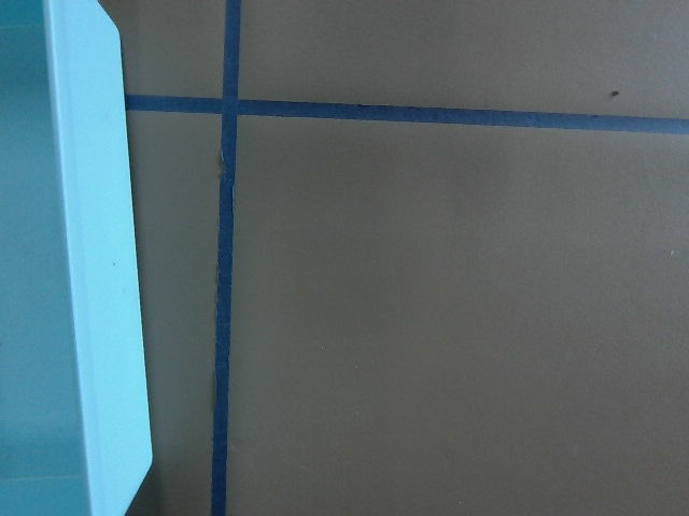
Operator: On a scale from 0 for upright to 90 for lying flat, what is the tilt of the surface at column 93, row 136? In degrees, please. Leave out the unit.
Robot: 6
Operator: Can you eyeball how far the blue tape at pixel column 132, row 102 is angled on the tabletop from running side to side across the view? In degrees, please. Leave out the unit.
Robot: 2
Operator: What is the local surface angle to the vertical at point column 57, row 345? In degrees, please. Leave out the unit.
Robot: 90
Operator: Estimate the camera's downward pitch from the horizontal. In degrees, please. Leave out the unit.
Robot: 86
